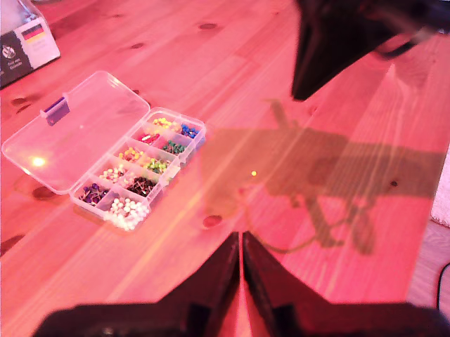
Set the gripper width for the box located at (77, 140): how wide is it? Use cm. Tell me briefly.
About 13.2 cm across.
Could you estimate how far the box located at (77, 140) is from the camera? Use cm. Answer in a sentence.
Its depth is about 32.5 cm.
